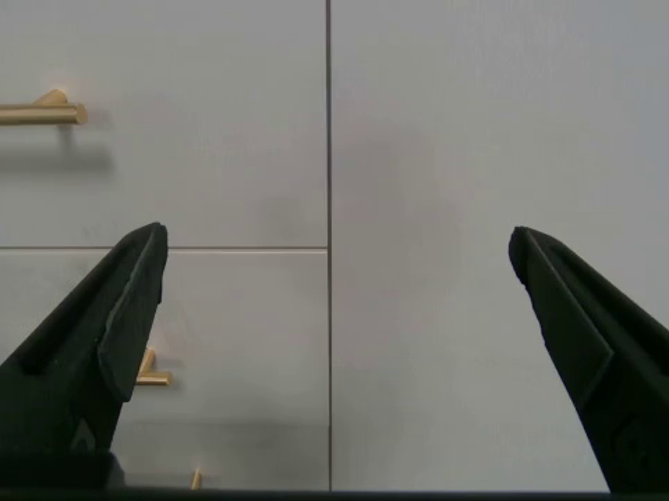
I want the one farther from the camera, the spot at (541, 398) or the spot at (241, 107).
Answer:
The spot at (541, 398).
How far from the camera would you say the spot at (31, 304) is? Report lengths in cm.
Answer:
36 centimeters.
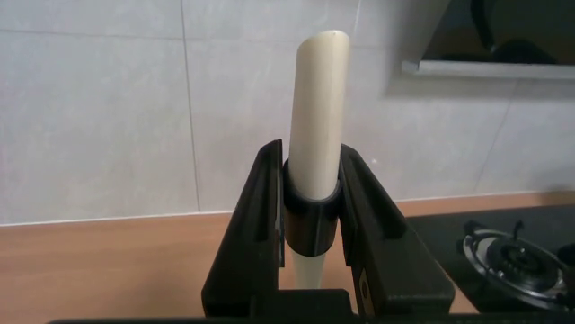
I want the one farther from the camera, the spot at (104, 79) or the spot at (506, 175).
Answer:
The spot at (506, 175).
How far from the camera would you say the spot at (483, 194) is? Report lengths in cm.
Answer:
91 centimeters.
